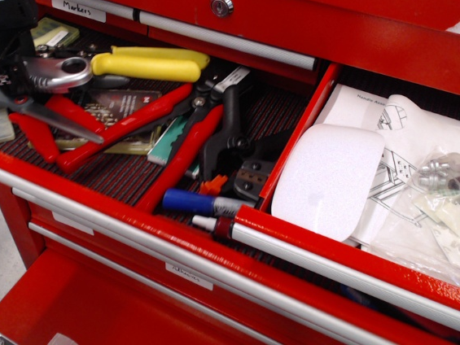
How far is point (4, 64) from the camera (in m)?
0.417
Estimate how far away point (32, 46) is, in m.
0.487
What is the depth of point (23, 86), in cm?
45.1
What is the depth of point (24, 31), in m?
0.420
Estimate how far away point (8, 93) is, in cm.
45.4
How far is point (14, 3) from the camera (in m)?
0.402
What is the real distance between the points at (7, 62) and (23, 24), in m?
0.035
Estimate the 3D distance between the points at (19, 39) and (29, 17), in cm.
7.1
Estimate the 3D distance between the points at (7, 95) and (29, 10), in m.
0.085
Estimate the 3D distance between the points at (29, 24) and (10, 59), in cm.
3.4
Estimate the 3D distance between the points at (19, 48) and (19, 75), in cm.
7.1
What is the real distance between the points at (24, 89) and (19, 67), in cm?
3.5
